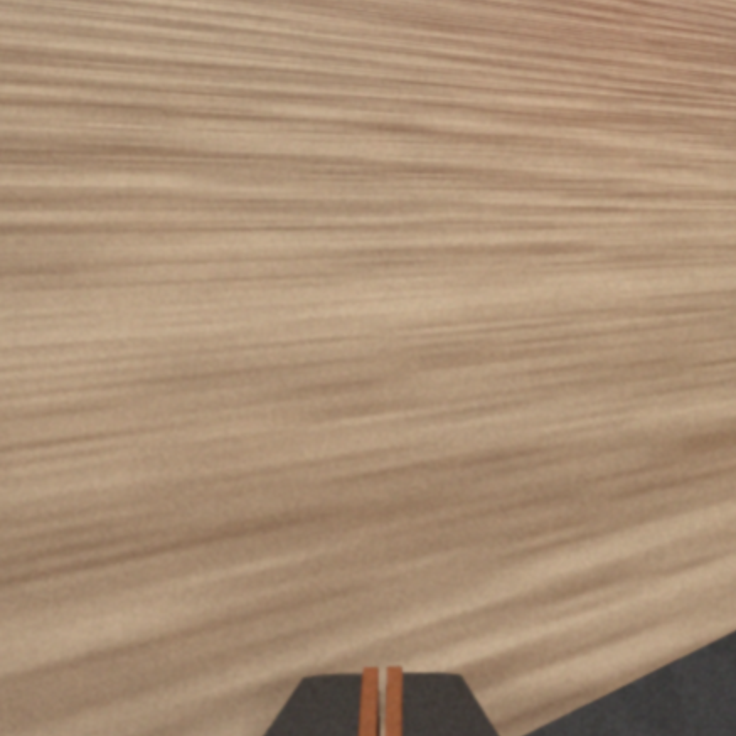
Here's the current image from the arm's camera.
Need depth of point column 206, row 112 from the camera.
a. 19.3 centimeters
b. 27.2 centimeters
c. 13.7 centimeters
a.
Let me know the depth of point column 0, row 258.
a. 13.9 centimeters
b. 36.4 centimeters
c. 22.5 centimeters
a.
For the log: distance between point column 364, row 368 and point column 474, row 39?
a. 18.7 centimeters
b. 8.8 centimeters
a.
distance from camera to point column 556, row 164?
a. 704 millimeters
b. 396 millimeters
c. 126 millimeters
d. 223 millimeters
d.
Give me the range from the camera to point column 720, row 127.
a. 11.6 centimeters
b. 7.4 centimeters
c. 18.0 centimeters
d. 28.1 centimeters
d.
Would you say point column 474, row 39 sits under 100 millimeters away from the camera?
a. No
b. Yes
a.
